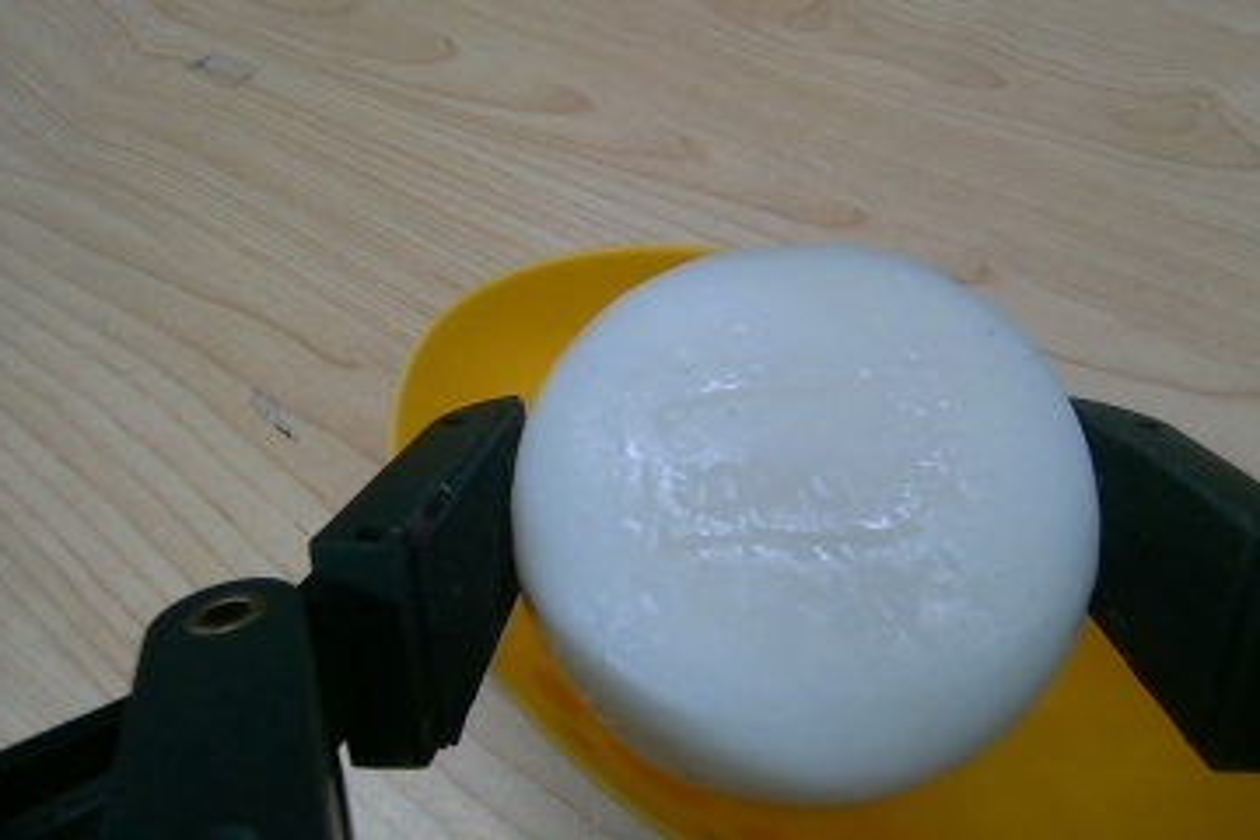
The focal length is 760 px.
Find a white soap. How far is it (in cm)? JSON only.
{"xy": [806, 509], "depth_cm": 7.5}
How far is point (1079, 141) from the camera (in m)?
0.193
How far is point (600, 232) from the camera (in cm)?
19.2
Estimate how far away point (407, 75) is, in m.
0.222
